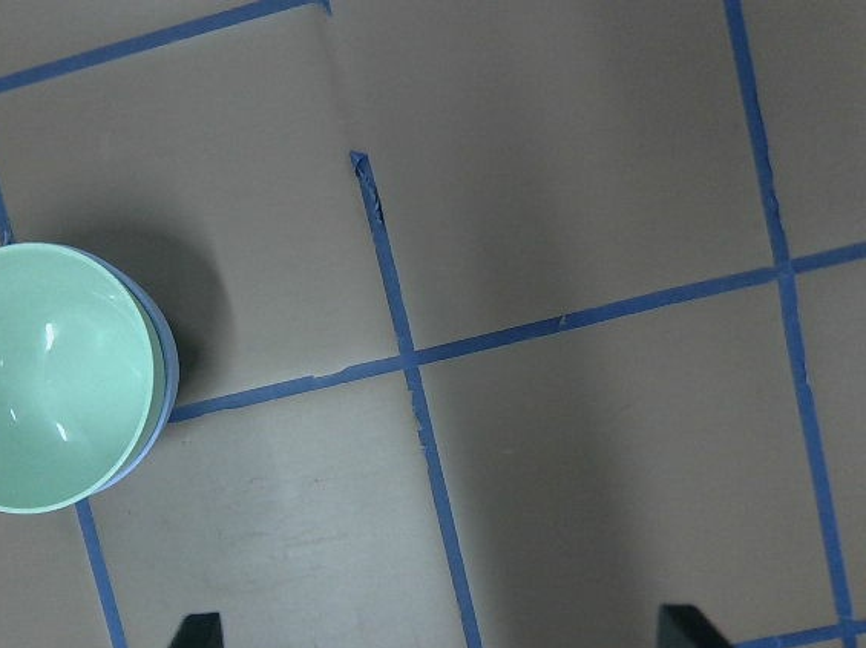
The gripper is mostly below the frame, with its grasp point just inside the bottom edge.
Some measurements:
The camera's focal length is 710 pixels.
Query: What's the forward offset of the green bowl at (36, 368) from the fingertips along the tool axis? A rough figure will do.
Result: Approx. 0.31 m
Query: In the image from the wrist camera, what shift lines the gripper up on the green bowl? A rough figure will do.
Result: Left 0.24 m, then up 0.02 m
